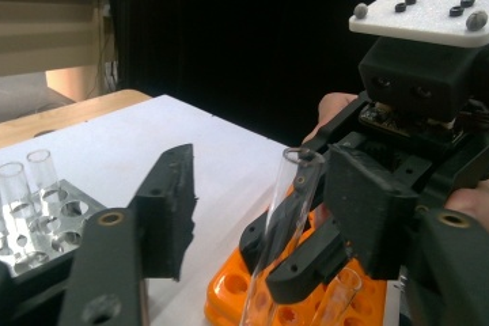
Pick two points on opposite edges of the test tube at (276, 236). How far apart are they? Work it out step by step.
Actual size ≈ 1.3 cm
Edges: (264, 234), (297, 242)
Size in pixels = √((297 - 264)² + (242 - 234)²) = 34 px
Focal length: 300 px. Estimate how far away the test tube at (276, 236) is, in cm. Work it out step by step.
Distance = focal length × actual size / size in pixels = 300 × 1.3 / 34 = 11.5 cm
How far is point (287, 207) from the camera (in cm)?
11.4
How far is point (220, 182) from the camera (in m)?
0.414
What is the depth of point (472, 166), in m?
0.126
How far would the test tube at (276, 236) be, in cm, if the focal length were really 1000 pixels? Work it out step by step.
Distance = focal length × actual size / size in pixels = 1000 × 1.3 / 34 = 38.2 cm
